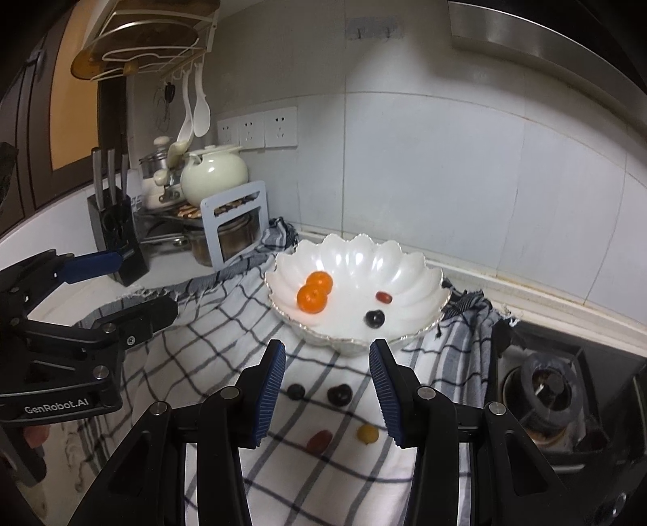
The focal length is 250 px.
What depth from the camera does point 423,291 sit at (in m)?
0.403

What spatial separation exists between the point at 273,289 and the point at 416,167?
0.325m

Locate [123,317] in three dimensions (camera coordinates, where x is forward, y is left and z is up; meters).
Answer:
(0.088, 0.098, -0.019)

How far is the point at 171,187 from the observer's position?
0.500 metres

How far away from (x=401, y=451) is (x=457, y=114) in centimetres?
49.3

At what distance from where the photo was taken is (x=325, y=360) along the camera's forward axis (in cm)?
32.3

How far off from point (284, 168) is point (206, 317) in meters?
0.358

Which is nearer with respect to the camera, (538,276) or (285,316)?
(285,316)

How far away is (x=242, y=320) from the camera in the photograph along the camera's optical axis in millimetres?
385

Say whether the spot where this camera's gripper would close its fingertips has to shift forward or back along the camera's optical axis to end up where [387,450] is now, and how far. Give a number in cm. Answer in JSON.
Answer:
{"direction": "forward", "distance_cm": 8.2}

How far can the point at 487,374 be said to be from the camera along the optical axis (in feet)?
0.785

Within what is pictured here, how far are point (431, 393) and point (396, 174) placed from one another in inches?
16.85

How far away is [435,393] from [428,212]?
1.381 ft

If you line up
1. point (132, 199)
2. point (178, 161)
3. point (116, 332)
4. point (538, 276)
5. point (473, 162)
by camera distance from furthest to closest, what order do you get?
point (132, 199)
point (178, 161)
point (538, 276)
point (473, 162)
point (116, 332)

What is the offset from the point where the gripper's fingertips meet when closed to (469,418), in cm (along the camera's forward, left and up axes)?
(-6.5, -4.7, -1.1)

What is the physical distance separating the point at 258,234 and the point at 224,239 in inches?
4.34

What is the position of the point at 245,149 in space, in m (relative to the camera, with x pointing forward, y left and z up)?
(0.535, 0.204, 0.317)

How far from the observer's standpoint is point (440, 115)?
328mm

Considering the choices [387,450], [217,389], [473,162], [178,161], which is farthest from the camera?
[178,161]

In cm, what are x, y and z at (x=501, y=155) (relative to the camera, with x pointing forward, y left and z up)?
(31.1, -29.7, 20.8)

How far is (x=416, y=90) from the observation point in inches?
12.62

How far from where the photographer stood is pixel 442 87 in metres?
0.297

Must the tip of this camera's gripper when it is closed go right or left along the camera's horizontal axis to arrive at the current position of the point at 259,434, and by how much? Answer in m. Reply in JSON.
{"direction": "left", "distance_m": 0.023}

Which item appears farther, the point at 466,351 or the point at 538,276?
the point at 538,276

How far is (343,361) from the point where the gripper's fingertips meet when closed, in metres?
0.207

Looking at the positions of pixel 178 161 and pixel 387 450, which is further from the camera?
pixel 178 161

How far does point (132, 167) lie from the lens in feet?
1.785
